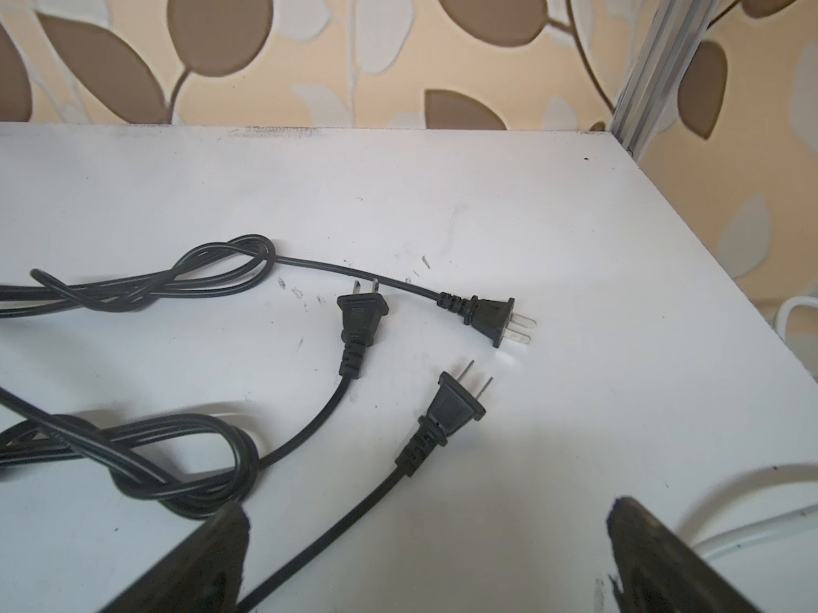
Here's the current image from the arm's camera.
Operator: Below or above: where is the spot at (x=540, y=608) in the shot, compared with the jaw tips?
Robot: below
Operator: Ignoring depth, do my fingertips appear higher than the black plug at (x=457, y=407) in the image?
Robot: no
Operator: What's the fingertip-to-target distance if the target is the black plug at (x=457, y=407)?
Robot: 84 millimeters
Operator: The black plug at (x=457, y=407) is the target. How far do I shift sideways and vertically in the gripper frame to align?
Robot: 15 millimeters to the right, 28 millimeters down
